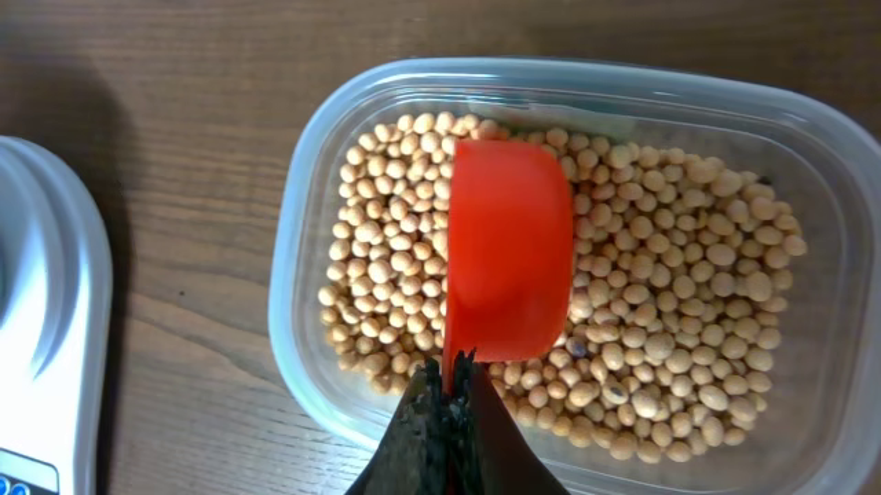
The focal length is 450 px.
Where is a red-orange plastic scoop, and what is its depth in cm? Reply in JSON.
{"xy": [510, 281], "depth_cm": 10.4}
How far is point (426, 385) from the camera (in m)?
0.090
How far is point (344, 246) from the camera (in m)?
0.147
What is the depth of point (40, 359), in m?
0.214
